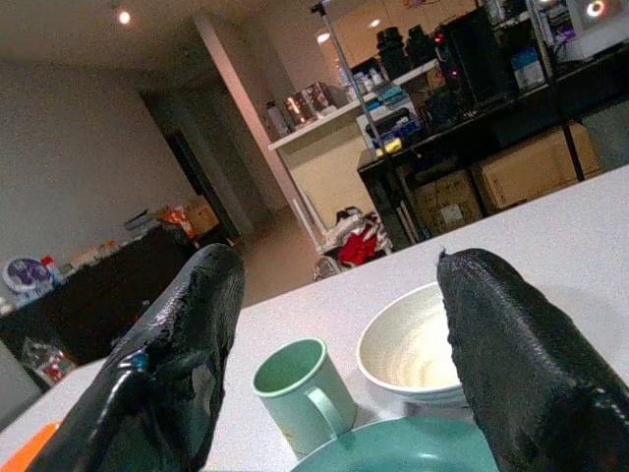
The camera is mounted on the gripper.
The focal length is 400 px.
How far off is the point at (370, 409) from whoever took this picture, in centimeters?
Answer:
38.3
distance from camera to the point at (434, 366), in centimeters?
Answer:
37.9
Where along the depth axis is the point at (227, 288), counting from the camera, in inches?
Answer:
3.2
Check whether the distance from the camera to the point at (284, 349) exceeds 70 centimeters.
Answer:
no
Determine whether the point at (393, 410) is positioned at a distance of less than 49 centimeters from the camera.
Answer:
yes
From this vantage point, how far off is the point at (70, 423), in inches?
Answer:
2.3
